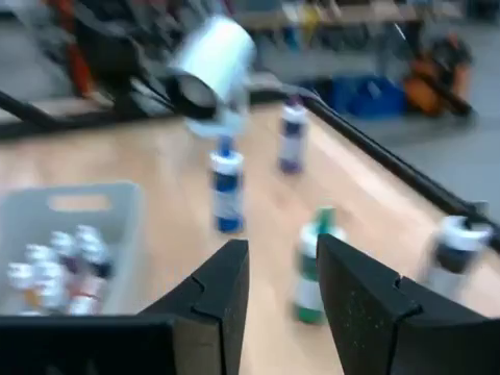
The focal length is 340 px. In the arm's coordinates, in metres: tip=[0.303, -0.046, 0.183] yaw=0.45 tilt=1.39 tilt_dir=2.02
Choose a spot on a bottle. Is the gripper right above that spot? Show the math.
Bottle: pixel (226, 157)
Spot straight below the gripper: below the picture
Gap right in the picture ≈ -0.037 m
Gap up in the picture ≈ 0.220 m
Picture right, in the arm's axes = (cos(yaw), sin(yaw)) = (cos(0.45), sin(0.45)) = (0.900, 0.435)
Picture up, in the arm's axes = (-sin(yaw), cos(yaw)) = (-0.435, 0.900)
Move = gap right × picture right + gap up × picture up = -0.037 × (0.900, 0.435) + 0.220 × (-0.435, 0.900) = (-0.129, 0.182) m
New position = tip + move = (0.303, -0.046) + (-0.129, 0.182) = (0.174, 0.136) m
Length of the move = √((-0.129)² + 0.182²) = 0.223 m
Lined up (within 0.02 m)? 0.223 ≥ 0.02, so no
